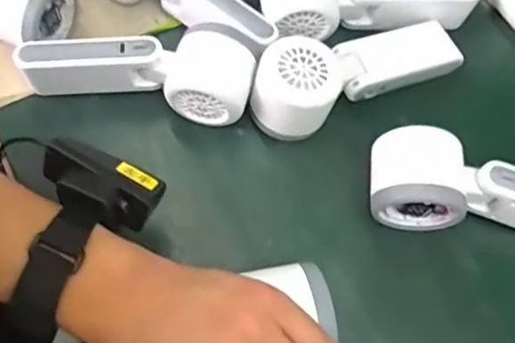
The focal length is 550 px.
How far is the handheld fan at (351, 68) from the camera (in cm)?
40.6
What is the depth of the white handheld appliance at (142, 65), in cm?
40.0
